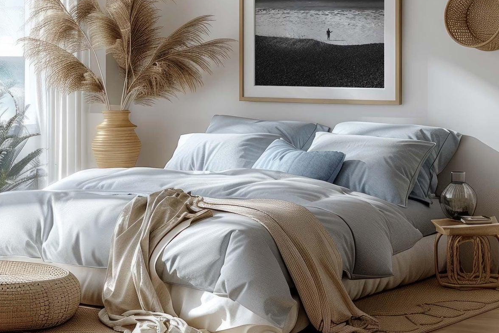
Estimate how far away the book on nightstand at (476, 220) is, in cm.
505.1
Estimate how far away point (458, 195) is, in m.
5.10
